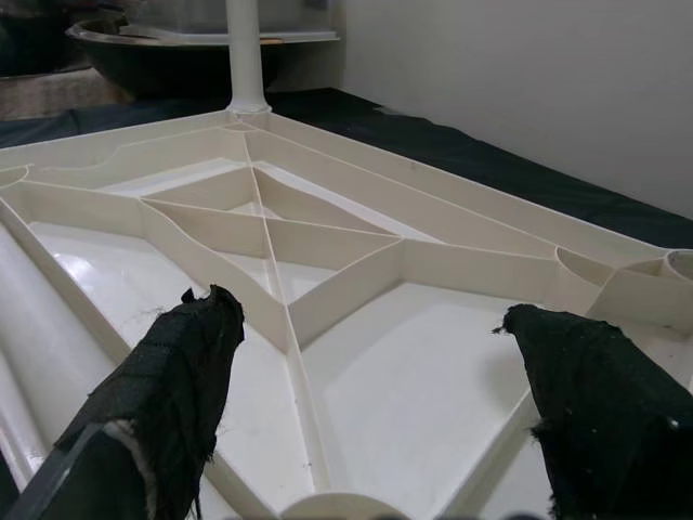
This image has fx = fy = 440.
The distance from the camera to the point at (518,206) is 355mm.
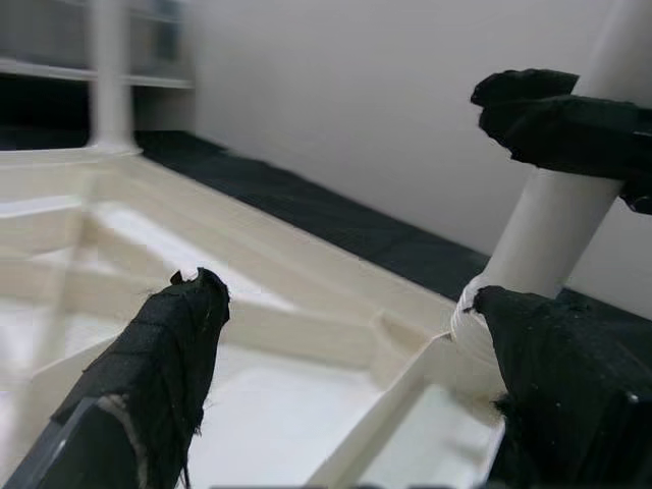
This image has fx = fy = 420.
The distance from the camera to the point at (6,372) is 212mm.
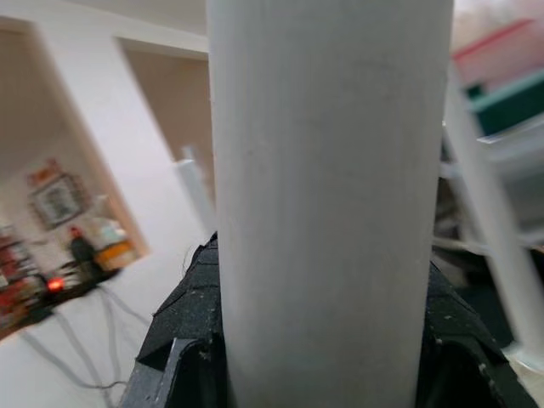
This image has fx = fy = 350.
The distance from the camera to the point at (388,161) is 54mm.
